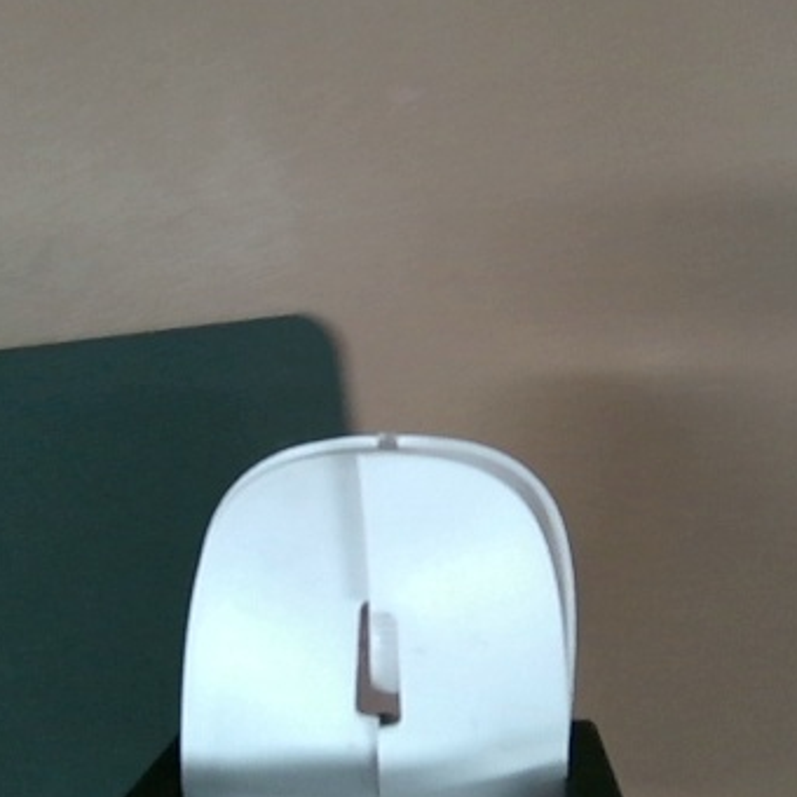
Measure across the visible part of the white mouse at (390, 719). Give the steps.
Actual size ≈ 5.8 cm
Opposite edges: (184, 719), (568, 719)
Apparent size = 568 − 184 = 384 px
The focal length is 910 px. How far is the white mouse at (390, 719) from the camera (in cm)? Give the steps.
Depth = focal length × actual size / apparent size = 910 × 5.8 / 384 = 13.7 cm
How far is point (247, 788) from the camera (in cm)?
13.6
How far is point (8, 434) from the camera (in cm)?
24.1
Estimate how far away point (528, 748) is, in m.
0.138
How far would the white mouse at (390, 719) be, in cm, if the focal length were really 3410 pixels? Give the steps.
Depth = focal length × actual size / apparent size = 3410 × 5.8 / 384 = 51.5 cm
